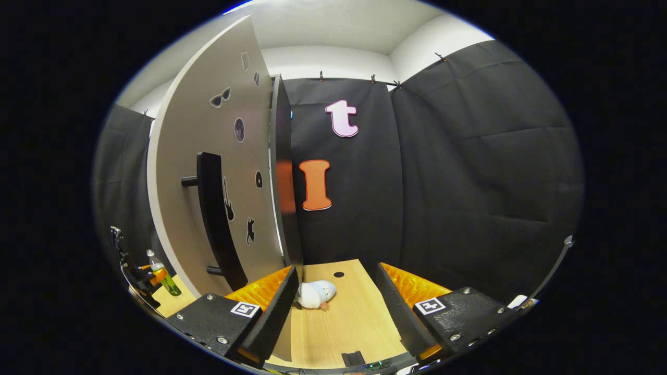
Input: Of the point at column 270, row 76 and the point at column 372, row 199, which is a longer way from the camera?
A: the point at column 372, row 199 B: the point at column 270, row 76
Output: A: the point at column 372, row 199
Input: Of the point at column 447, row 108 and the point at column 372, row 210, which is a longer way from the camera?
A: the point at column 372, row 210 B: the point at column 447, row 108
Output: A: the point at column 372, row 210
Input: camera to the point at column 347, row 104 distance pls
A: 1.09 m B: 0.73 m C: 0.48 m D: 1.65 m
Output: B: 0.73 m
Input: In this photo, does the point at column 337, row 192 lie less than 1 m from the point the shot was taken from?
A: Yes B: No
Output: A: Yes
